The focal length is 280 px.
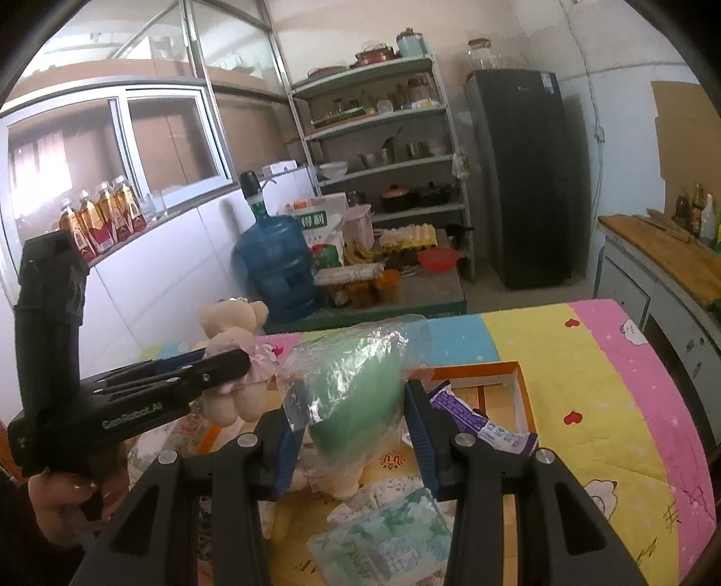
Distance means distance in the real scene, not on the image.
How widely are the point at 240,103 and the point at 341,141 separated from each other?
84.2cm

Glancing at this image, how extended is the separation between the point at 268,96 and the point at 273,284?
1447 mm

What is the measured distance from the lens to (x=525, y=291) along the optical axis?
1661 millimetres

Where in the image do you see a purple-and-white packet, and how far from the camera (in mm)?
[473,419], 178 mm

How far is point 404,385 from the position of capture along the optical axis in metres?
0.11

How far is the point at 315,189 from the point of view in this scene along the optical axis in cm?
175.8

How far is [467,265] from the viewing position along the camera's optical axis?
189.5cm

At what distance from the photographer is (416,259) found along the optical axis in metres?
1.20

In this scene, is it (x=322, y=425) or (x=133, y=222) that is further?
(x=133, y=222)

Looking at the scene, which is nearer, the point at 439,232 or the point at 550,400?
the point at 550,400

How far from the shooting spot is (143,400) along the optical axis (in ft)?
0.30

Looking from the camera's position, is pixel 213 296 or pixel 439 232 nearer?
pixel 213 296

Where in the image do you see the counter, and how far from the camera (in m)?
(563,343), 0.248 m

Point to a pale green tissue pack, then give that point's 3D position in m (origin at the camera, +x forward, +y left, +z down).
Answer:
[383, 546], at (0.105, -0.013, 0.119)

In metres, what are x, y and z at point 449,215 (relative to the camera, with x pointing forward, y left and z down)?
(1.807, -0.650, -0.710)

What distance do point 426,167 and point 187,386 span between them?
2.12 metres

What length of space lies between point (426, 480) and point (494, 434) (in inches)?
4.62

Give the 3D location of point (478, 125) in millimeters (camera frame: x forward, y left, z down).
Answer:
(1382, -796, -1250)

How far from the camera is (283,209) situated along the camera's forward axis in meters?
1.21

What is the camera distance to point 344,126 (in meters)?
1.50
